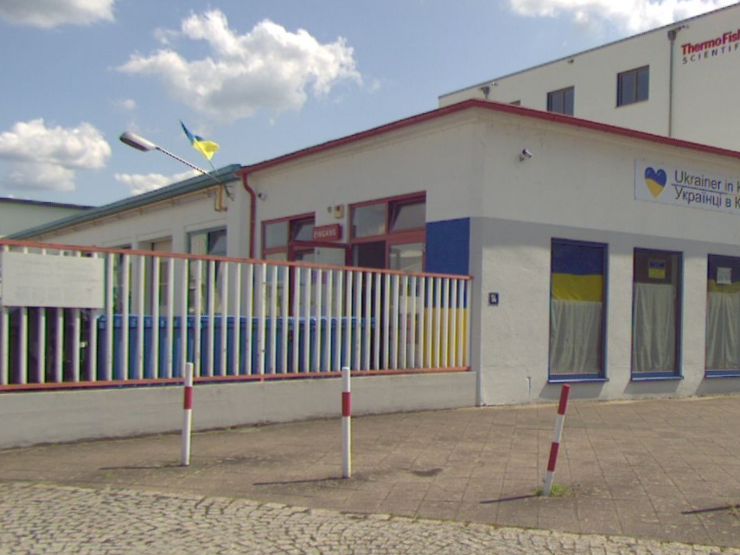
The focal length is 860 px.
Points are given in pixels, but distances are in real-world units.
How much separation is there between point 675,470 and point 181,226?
17.6 m

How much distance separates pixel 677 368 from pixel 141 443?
405 inches

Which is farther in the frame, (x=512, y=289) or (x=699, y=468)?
(x=512, y=289)

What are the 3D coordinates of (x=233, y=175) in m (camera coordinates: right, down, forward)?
(-3.03, -2.21, 20.16)

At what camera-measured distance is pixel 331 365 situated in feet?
37.6

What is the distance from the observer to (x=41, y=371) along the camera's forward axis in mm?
8896

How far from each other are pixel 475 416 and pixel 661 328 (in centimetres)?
545

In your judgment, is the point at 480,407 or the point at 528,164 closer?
the point at 480,407

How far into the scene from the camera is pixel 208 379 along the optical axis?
1066cm

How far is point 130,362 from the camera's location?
32.4ft

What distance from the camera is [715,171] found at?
15966 millimetres

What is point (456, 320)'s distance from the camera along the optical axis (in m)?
13.6

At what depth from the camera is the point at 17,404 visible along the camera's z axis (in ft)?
28.4

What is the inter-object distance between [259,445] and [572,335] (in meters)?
7.12

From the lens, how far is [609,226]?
48.0 ft

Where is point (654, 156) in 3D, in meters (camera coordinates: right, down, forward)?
(5.15, -2.10, 15.22)

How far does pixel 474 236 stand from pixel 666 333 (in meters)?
4.64

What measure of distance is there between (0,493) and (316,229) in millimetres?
10948

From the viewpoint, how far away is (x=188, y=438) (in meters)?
9.26

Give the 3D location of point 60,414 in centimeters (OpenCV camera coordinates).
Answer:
(-308, 134, 891)

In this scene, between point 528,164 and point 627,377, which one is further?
point 627,377

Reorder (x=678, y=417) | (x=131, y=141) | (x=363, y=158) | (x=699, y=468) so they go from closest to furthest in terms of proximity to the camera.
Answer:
(x=699, y=468) → (x=678, y=417) → (x=363, y=158) → (x=131, y=141)

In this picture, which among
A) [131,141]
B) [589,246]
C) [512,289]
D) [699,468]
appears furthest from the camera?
[131,141]
